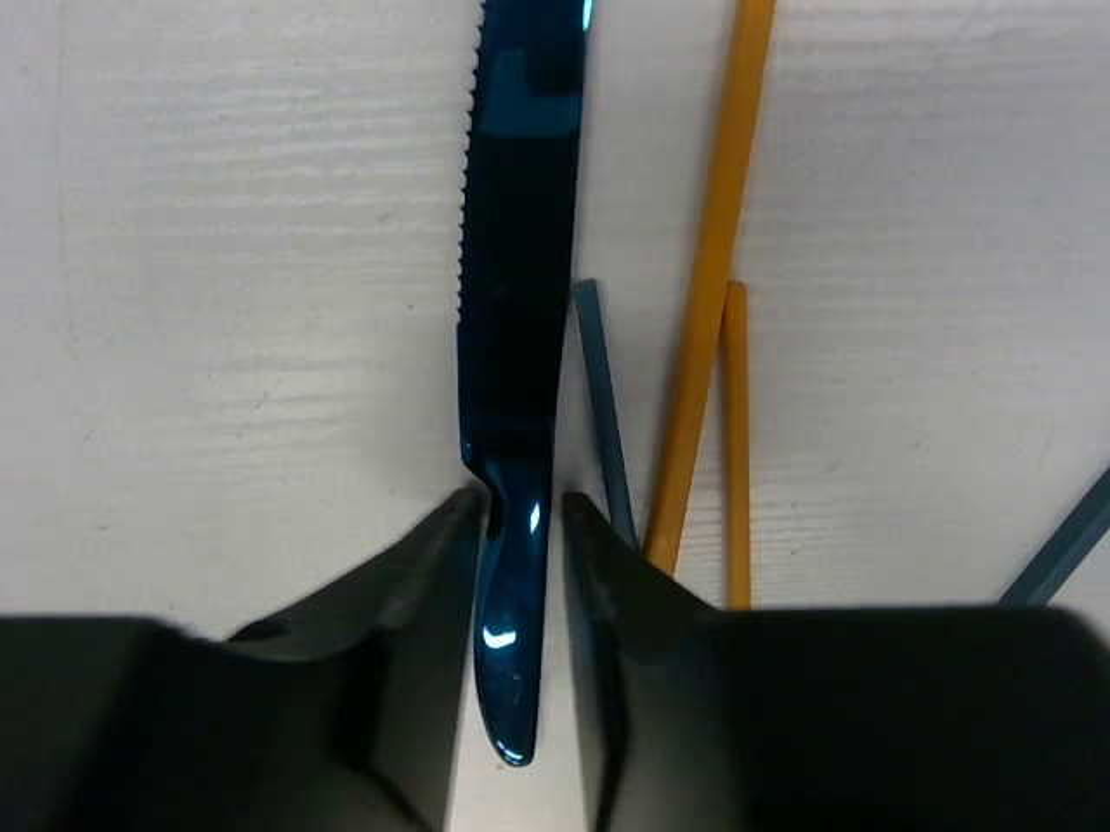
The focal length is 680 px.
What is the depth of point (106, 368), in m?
0.132
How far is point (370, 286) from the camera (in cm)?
12.4
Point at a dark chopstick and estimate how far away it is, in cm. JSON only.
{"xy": [604, 399], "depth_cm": 13.4}
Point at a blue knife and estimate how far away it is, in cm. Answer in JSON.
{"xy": [521, 260], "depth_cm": 11.8}
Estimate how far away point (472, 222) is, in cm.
11.6
